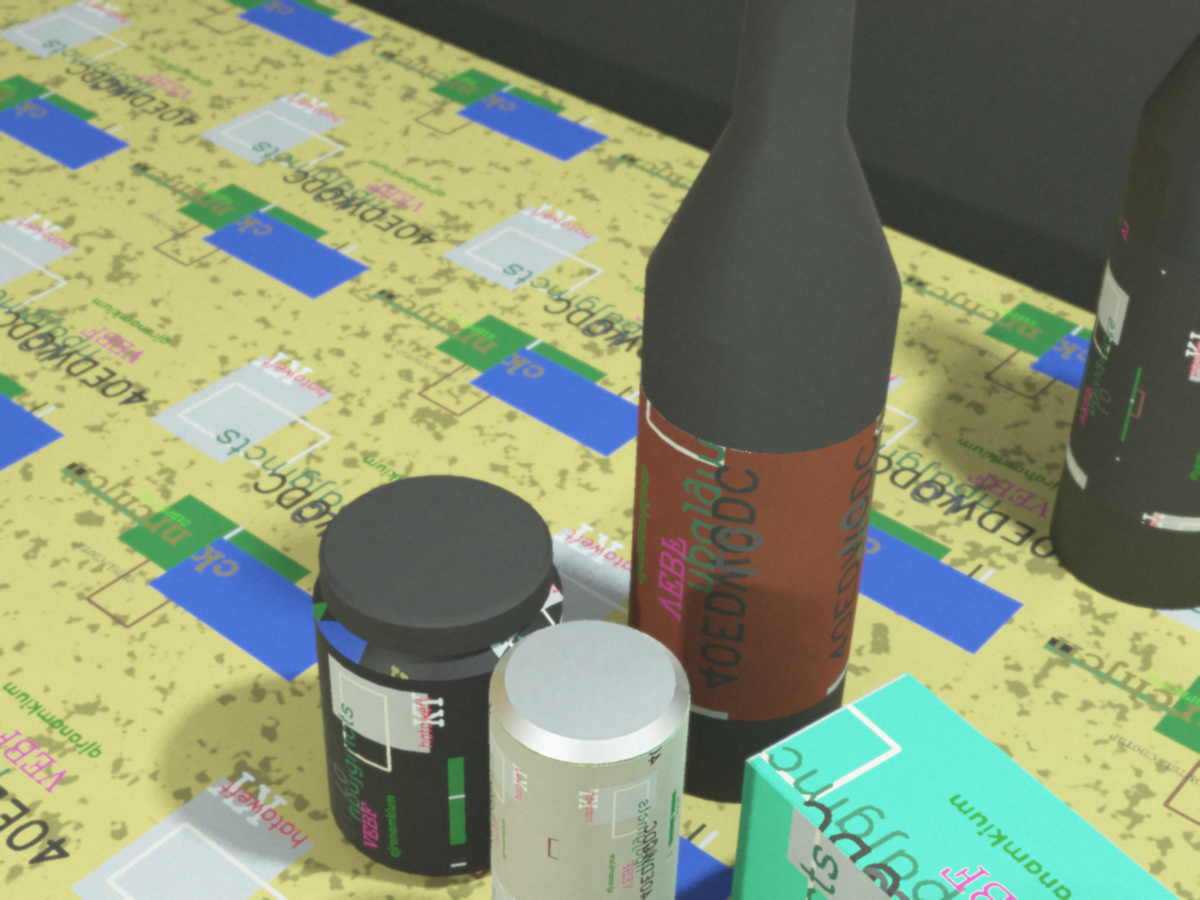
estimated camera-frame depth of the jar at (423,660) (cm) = 56
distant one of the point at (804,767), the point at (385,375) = point at (385,375)
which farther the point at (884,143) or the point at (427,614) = point at (884,143)
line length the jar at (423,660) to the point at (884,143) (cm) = 68
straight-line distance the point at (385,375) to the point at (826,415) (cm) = 33
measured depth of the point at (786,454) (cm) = 55
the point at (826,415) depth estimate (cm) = 55
